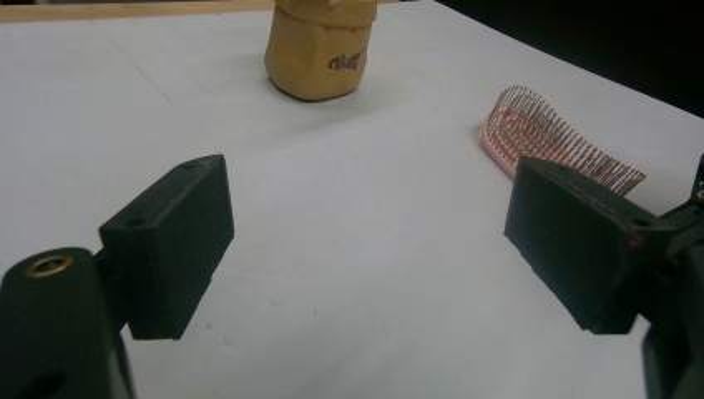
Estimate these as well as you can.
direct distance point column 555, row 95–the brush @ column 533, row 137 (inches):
7.1
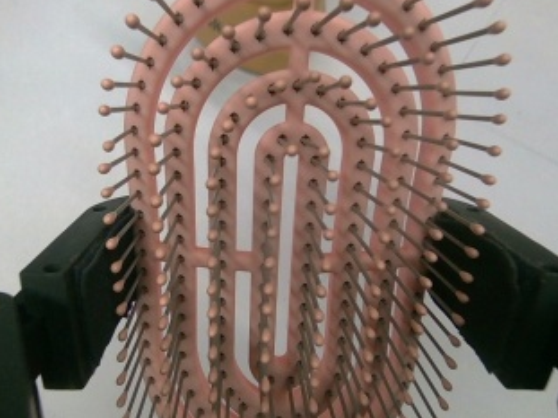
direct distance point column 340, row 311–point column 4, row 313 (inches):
2.4
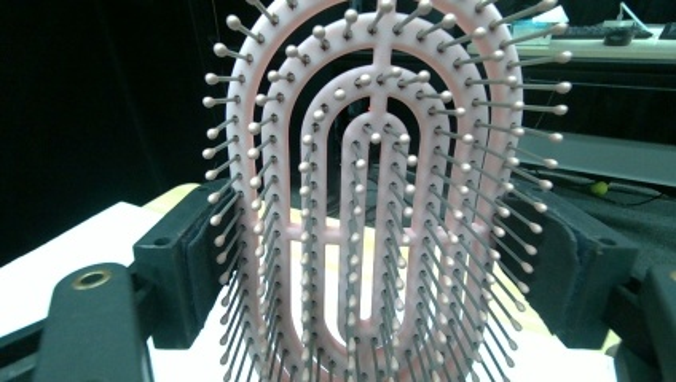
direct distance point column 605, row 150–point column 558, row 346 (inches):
56.8
